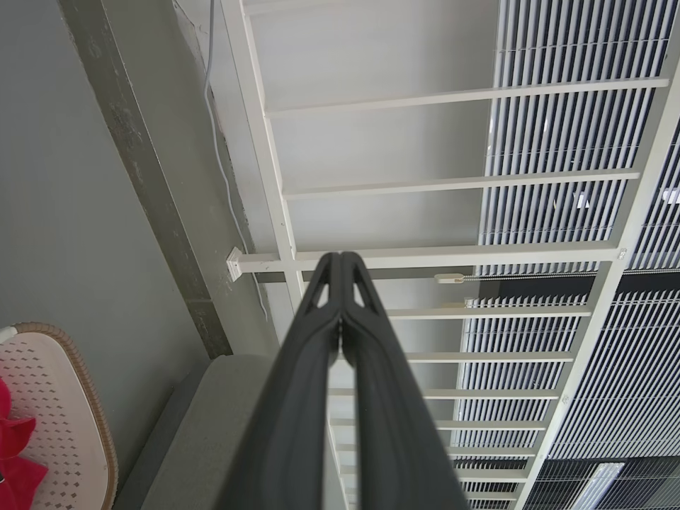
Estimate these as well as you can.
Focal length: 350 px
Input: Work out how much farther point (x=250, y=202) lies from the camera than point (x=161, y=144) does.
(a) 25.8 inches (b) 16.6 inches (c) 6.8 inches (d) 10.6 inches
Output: (b) 16.6 inches
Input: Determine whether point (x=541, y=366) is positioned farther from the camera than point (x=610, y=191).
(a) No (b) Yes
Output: (b) Yes
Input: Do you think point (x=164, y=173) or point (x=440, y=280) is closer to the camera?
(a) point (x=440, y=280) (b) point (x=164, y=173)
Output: (b) point (x=164, y=173)
